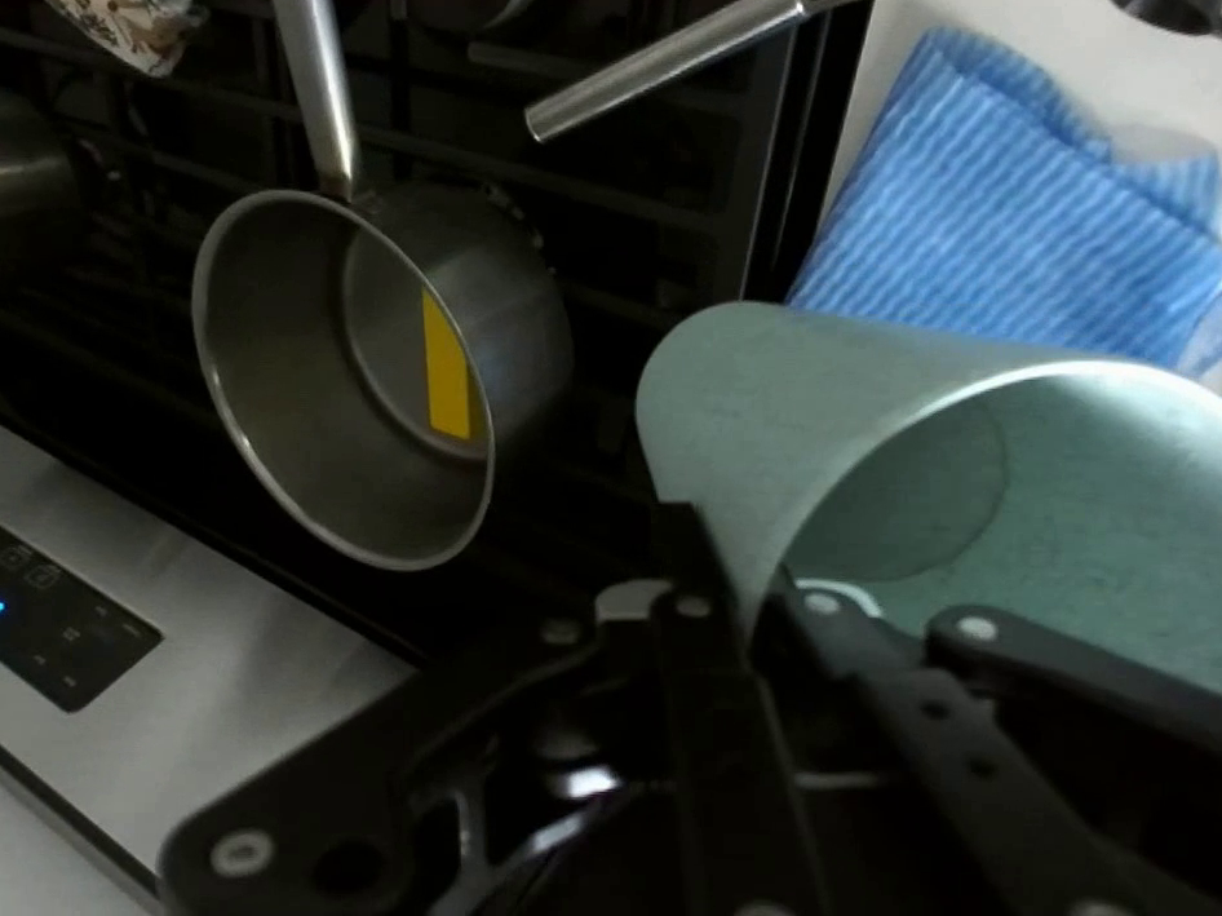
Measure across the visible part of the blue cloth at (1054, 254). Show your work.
Actual span ≈ 14.2 cm
Endpoints: (861, 157), (1195, 326)
Apparent span = √((1195 - 861)² + (326 - 157)²) = 374 px
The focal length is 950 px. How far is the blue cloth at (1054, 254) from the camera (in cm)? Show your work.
Distance = focal length × actual span / apparent span = 950 × 14.2 / 374 = 36.1 cm
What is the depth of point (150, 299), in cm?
73.1
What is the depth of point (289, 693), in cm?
56.5
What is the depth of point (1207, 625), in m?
0.161
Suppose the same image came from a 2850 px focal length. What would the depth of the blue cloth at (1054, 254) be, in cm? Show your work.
Distance = focal length × actual span / apparent span = 2850 × 14.2 / 374 = 108.2 cm
